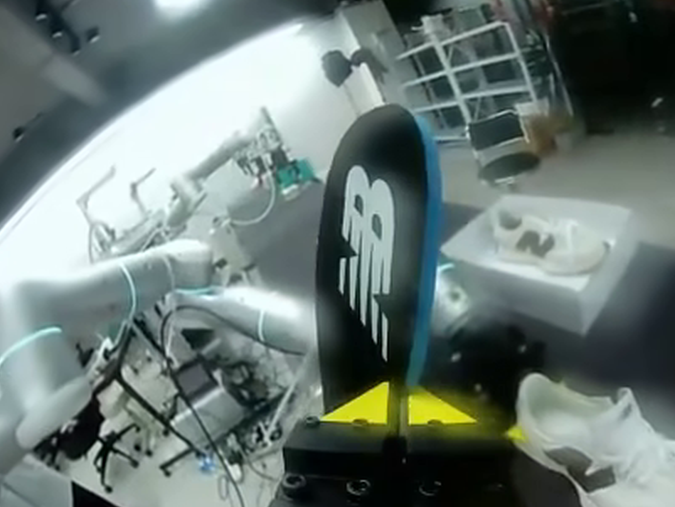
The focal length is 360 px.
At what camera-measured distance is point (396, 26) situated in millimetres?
4597

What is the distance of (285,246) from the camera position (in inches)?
67.80

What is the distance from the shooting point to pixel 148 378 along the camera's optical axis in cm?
327.8

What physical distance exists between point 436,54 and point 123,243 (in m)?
4.187

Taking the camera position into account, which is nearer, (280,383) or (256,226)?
(280,383)

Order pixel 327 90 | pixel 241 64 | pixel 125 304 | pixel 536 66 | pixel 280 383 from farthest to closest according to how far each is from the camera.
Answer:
pixel 327 90, pixel 241 64, pixel 536 66, pixel 280 383, pixel 125 304

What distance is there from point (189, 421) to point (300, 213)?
141.7cm

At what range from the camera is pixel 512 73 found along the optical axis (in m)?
3.280

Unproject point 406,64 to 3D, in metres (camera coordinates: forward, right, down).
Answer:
(4.600, 0.901, -2.750)

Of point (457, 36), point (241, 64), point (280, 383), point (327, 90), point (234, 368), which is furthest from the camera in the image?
point (327, 90)

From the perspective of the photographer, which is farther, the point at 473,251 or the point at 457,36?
the point at 457,36

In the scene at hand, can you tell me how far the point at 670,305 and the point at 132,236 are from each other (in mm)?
2057

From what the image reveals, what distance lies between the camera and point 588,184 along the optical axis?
2.225 m

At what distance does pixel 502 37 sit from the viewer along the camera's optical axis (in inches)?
121.45

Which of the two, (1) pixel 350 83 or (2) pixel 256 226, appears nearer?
(2) pixel 256 226

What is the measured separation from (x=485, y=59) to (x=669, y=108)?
231.3 cm

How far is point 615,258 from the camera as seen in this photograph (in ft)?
1.639

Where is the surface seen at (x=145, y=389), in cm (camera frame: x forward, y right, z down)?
(308.7, -202.9, 135.1)

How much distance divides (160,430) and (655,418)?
9.635ft

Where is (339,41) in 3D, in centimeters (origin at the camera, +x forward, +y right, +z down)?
(446.9, -9.8, -302.1)

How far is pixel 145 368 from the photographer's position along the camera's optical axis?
11.674 feet

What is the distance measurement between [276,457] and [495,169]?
1.982 m

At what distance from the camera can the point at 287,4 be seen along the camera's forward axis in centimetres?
410.0
